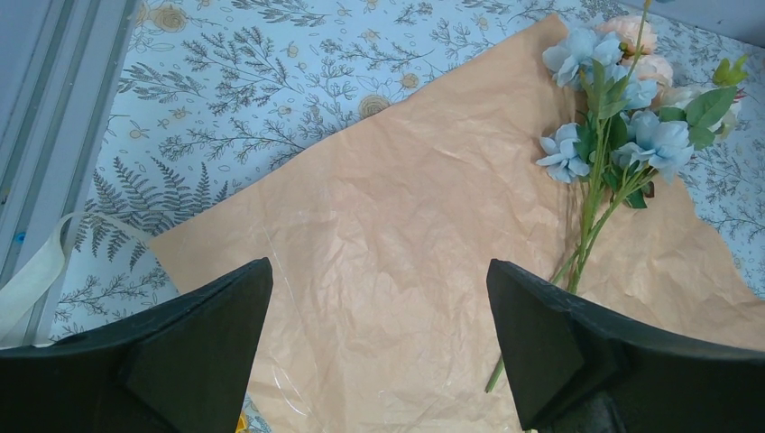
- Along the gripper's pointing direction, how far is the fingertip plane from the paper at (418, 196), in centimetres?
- About 19.2 cm
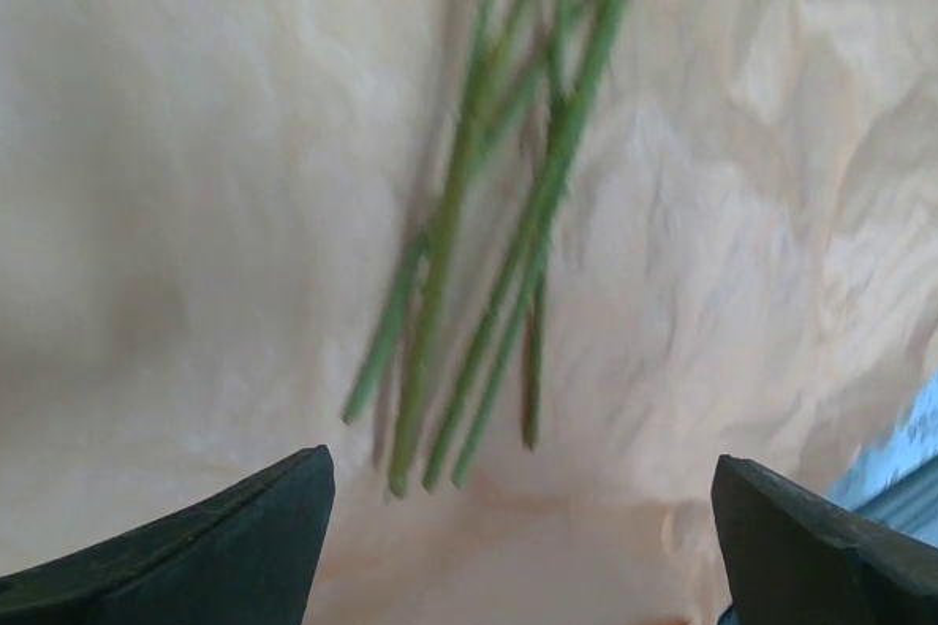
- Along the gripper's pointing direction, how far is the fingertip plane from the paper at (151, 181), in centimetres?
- About 5.8 cm
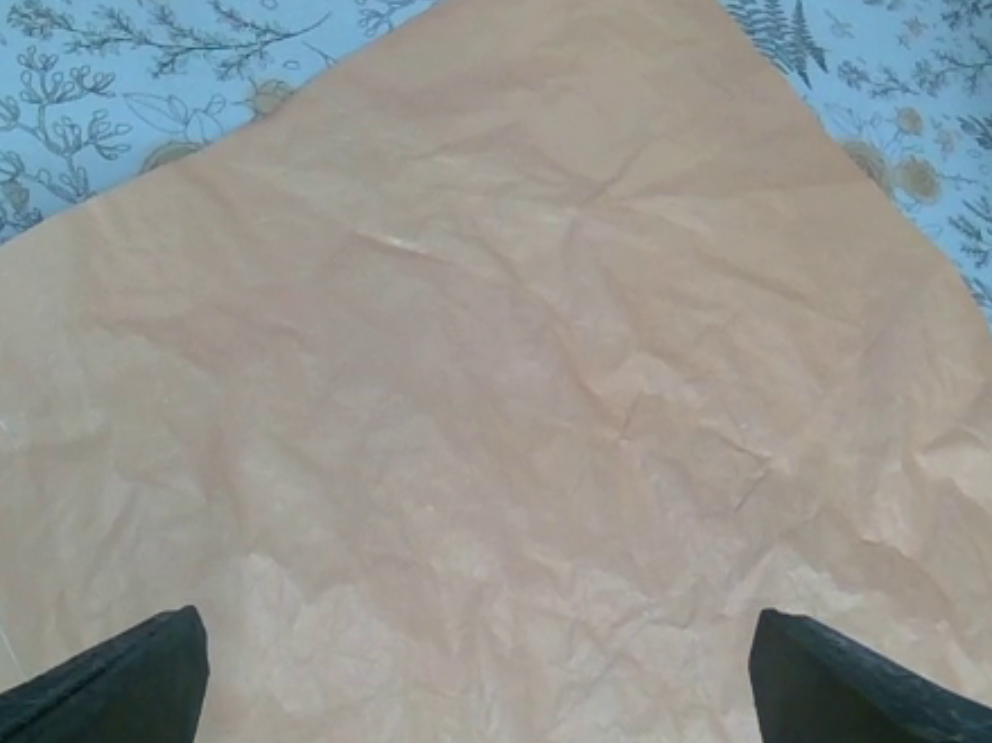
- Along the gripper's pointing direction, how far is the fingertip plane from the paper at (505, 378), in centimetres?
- About 22.7 cm
